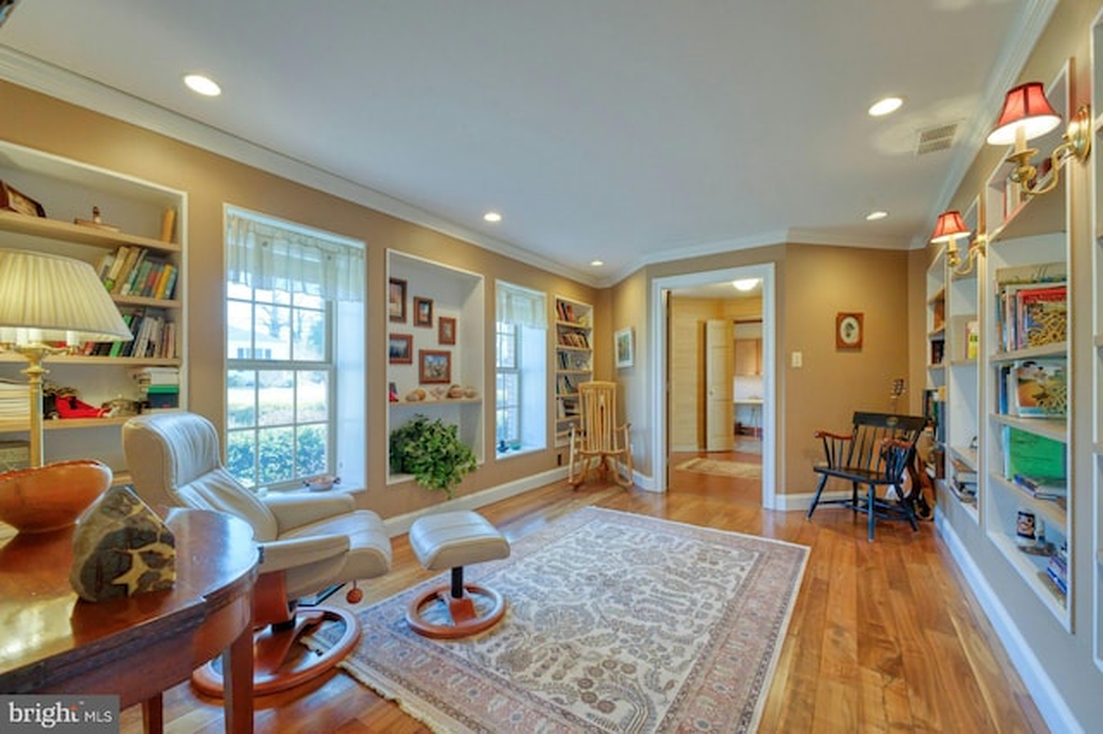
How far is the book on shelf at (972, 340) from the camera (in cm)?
268.6
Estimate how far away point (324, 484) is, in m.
2.96
